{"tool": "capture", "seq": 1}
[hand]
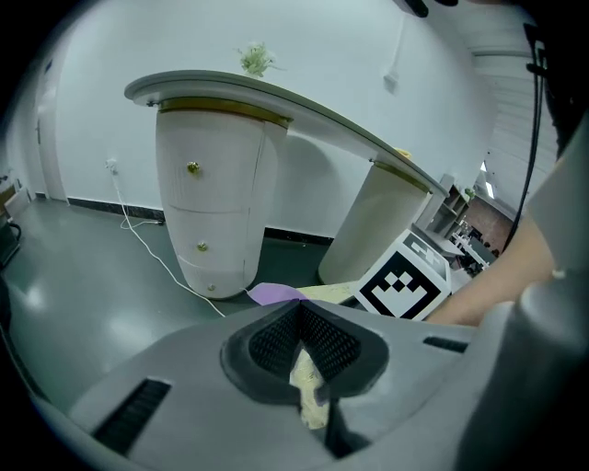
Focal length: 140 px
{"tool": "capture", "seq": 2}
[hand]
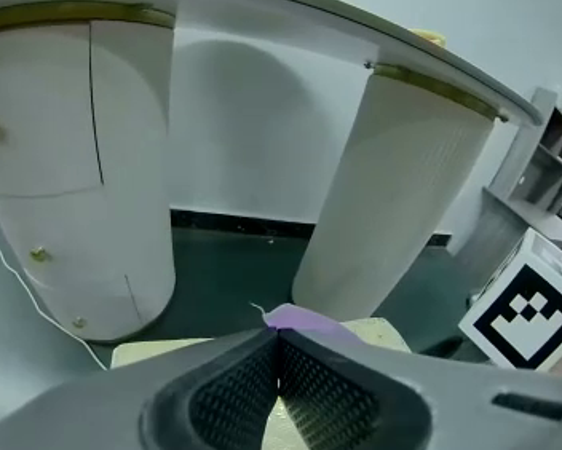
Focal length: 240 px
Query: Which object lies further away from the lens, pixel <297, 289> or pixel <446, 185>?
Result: pixel <297, 289>
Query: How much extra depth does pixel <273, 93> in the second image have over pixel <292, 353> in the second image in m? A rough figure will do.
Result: roughly 0.61 m
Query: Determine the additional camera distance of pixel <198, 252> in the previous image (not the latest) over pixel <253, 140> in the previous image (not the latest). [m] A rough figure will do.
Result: roughly 0.11 m
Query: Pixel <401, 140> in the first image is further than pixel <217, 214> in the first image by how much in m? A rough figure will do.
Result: roughly 0.41 m
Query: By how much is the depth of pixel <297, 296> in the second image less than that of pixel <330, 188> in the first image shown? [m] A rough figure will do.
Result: 0.12 m
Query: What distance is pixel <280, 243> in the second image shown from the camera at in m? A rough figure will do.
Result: roughly 1.02 m
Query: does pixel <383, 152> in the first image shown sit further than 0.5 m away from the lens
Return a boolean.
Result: false
